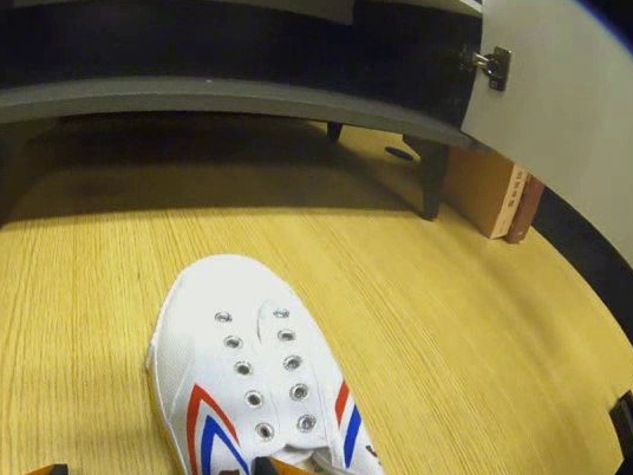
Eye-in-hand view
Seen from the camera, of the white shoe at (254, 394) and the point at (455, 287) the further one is the point at (455, 287).
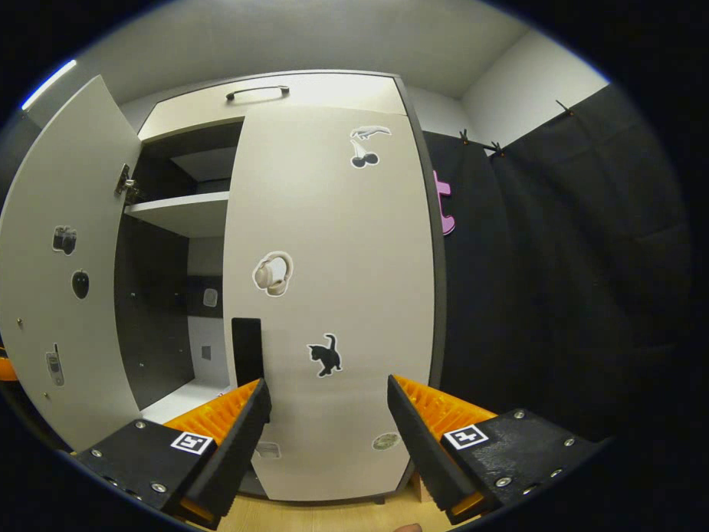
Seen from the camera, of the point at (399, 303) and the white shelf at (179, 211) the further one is the white shelf at (179, 211).
